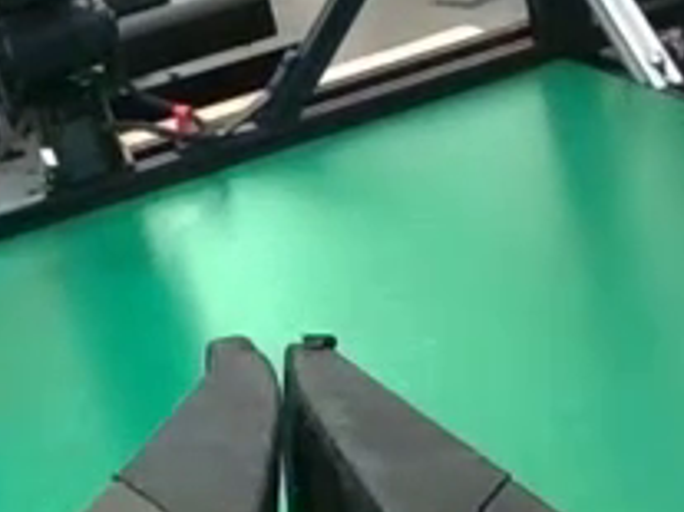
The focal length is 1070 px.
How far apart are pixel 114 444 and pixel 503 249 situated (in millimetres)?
210

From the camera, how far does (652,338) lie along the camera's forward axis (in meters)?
0.437

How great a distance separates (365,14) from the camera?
2.874ft

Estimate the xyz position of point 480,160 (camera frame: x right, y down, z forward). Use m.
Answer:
(0.079, -0.057, 0.651)

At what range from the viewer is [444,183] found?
0.630m

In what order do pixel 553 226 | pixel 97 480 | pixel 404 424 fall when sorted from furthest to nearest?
1. pixel 553 226
2. pixel 97 480
3. pixel 404 424

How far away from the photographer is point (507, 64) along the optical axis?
78.9 cm

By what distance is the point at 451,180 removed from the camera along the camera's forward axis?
633mm

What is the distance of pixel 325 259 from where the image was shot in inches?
22.41

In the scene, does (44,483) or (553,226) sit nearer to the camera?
(44,483)

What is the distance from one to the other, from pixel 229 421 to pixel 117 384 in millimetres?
418

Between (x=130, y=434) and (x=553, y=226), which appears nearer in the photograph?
(x=130, y=434)

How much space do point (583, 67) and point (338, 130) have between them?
17.3 cm

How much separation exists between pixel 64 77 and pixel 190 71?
1.113 feet

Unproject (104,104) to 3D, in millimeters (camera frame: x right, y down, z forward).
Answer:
(-167, -106, 731)

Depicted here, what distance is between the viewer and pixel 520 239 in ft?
1.773

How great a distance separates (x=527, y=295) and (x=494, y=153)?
0.181m

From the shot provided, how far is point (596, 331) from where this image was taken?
0.449 meters

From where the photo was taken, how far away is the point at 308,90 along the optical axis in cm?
74.9

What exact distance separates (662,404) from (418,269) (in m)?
0.162

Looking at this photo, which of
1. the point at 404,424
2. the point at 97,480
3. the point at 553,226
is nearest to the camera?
the point at 404,424

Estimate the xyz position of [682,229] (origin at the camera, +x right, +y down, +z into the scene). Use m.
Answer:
(0.153, -0.013, 0.517)
